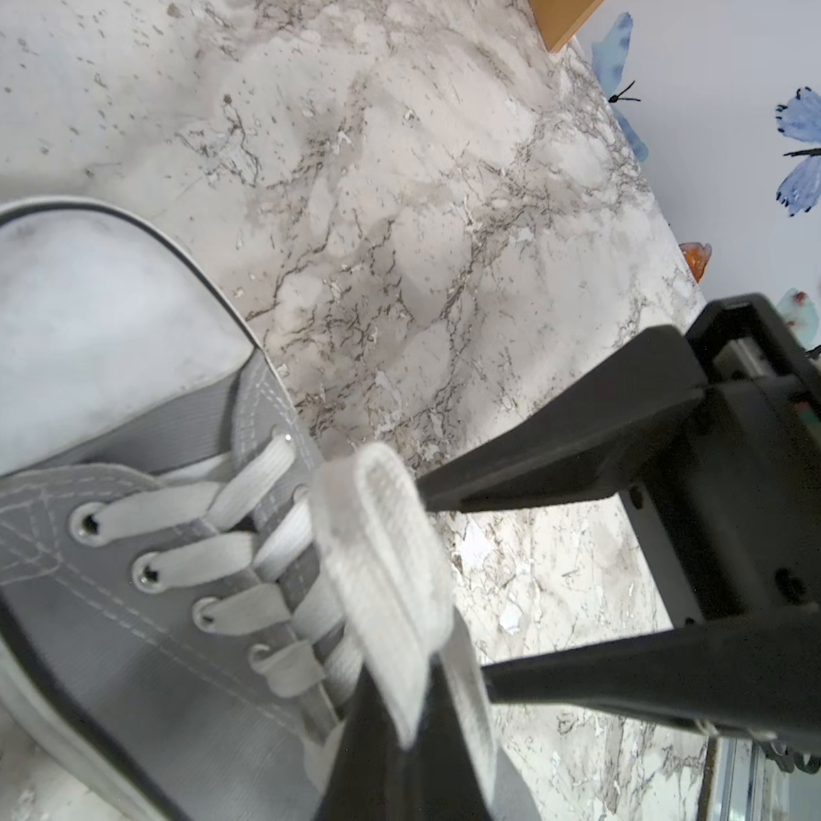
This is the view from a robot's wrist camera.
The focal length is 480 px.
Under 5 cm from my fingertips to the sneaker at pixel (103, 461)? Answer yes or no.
no
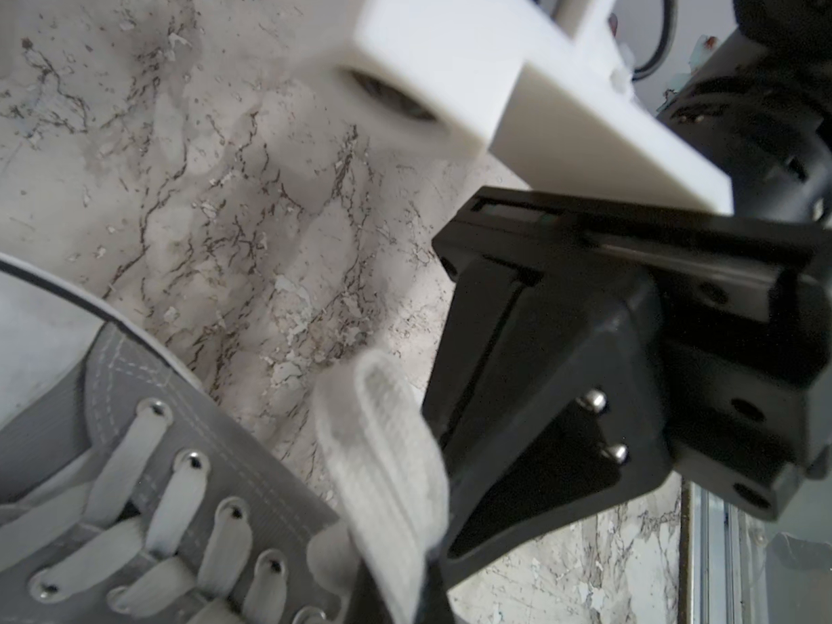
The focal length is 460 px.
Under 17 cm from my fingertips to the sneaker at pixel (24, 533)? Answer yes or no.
yes
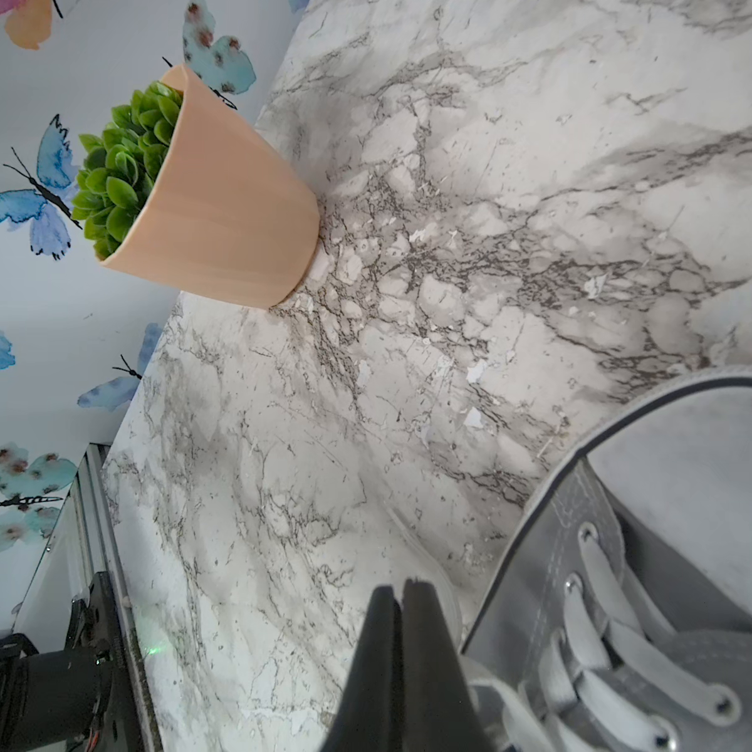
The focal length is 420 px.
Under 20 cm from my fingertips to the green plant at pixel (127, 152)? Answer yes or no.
no
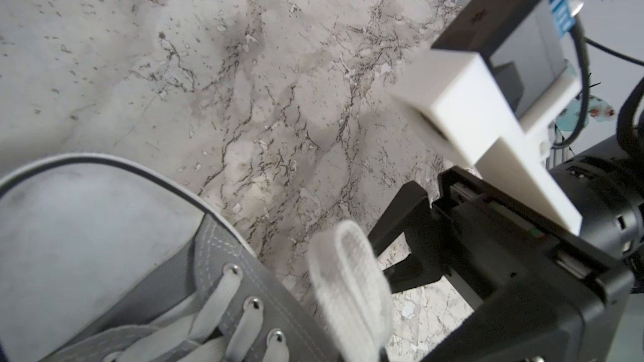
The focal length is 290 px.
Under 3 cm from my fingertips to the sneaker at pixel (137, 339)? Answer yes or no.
no
